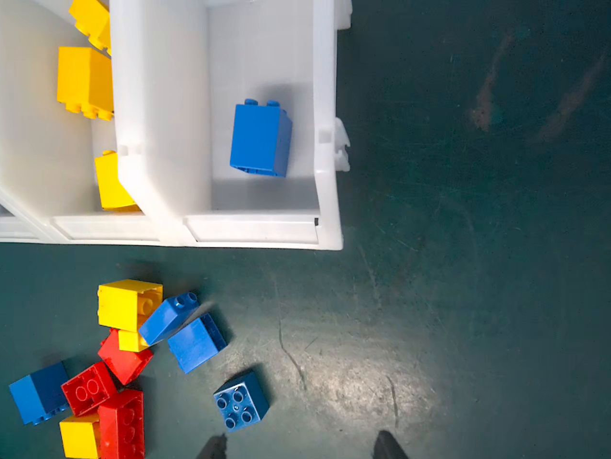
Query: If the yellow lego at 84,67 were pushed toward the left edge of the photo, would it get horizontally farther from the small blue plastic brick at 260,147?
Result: yes
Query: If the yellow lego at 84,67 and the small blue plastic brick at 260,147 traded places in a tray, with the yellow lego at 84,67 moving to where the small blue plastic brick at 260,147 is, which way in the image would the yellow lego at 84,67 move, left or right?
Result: right
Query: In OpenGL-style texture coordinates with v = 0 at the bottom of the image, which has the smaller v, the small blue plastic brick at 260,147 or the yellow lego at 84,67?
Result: the small blue plastic brick
